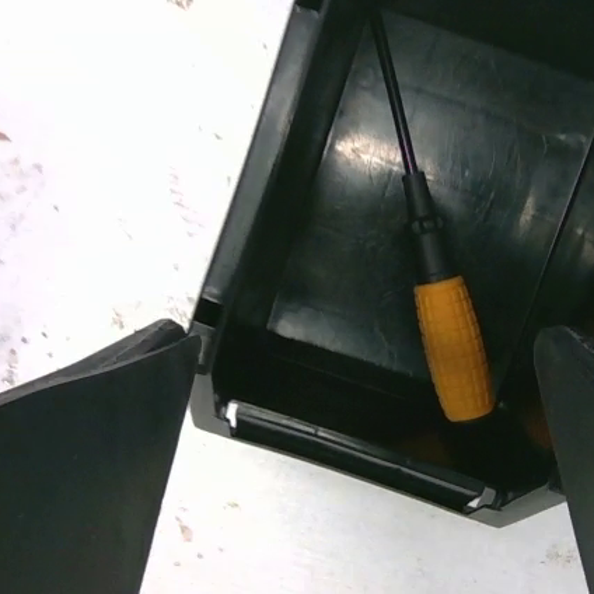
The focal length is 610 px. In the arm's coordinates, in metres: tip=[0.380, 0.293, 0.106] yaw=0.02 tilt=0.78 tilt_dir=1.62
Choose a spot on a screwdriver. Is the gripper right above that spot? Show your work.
Screwdriver: pixel (456, 356)
Where the gripper would land: (373, 280)
Error right in the picture ≈ 0.031 m
Error up in the picture ≈ -0.025 m
Picture right, in the arm's axes = (cos(yaw), sin(yaw)) = (cos(0.02), sin(0.02)) = (1.000, 0.020)
Picture up, in the arm's axes = (-sin(yaw), cos(yaw)) = (-0.020, 1.000)
Move = error right × picture right + error up × picture up = 0.031 × (1.000, 0.020) + (-0.025) × (-0.020, 1.000) = (0.032, -0.024) m
Goal = tip + move = (0.380, 0.293) + (0.032, -0.024) = (0.412, 0.269) m
Length of the move = √(0.032² + (-0.024)²) = 0.040 m
Lined up (within 0.02 m)? 0.040 ≥ 0.02, so no
